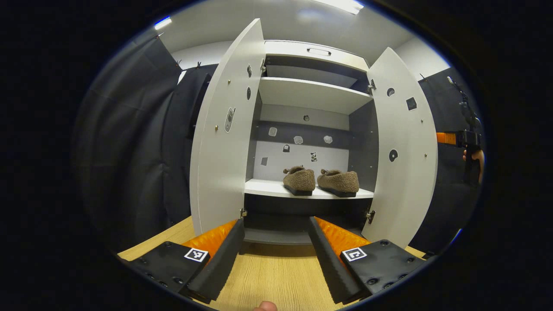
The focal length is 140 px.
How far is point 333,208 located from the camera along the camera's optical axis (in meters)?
0.663

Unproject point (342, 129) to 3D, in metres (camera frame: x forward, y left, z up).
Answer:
(0.661, -0.359, 0.172)

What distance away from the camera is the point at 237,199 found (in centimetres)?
32.7

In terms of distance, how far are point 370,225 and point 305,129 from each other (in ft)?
1.872

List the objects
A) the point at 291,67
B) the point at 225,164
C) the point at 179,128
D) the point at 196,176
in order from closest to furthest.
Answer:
the point at 196,176 → the point at 225,164 → the point at 291,67 → the point at 179,128

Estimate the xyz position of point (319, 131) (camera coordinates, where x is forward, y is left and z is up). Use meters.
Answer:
(0.664, -0.226, 0.151)

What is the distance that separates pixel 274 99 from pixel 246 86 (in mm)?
345

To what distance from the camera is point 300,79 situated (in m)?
0.603

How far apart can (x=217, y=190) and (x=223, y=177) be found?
3.3 centimetres

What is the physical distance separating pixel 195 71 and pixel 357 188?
152.8 cm

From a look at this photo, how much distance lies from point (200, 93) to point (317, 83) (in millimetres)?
942

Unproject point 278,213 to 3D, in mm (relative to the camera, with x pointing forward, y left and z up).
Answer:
(677, -16, -332)

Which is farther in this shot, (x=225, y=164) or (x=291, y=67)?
(x=291, y=67)

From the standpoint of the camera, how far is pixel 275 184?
557 millimetres

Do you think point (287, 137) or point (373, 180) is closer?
point (373, 180)

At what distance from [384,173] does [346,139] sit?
1.148ft

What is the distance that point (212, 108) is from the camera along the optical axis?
16.1cm

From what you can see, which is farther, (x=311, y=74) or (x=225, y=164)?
(x=311, y=74)

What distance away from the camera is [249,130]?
377 millimetres

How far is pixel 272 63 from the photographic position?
1.610 ft

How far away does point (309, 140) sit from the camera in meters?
0.666

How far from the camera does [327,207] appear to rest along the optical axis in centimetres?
66.4

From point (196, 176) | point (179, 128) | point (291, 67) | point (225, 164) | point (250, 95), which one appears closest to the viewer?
point (196, 176)
